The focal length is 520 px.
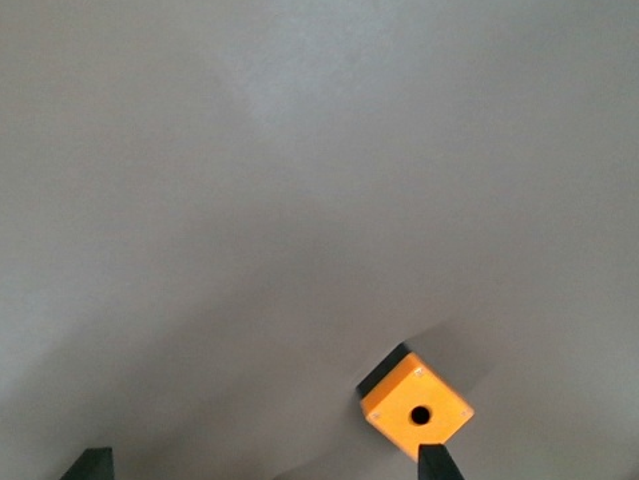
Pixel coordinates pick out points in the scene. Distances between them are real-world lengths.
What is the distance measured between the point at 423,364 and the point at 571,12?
1.178 ft

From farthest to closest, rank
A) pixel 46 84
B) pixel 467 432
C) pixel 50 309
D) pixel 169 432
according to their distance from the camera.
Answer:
pixel 467 432, pixel 169 432, pixel 50 309, pixel 46 84

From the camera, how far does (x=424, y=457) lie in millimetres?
144

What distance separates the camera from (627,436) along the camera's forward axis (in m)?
0.589

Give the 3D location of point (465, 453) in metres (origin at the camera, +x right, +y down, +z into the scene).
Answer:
(0.163, 0.239, 0.571)

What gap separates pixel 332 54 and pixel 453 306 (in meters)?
0.277

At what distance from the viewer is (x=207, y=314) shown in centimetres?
51.4

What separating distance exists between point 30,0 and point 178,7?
0.128 m

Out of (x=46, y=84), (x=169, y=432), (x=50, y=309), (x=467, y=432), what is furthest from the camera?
(x=467, y=432)

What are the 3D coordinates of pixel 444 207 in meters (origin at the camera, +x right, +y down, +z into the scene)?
(0.123, -0.031, 0.519)

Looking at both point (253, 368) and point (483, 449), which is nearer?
point (253, 368)

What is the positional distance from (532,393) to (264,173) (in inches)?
14.79

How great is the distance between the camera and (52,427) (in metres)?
0.518

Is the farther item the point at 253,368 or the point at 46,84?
the point at 253,368

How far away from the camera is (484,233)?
52.8 centimetres

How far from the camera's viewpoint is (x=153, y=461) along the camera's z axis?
0.535m

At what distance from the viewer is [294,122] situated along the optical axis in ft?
1.610

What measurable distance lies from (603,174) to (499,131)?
11.9 centimetres

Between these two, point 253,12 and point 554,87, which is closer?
point 253,12

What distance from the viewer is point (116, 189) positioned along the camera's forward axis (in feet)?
1.590

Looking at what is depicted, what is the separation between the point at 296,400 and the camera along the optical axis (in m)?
0.539

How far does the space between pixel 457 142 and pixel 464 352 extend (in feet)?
0.715

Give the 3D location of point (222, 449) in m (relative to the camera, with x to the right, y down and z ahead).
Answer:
(-0.104, 0.226, 0.541)
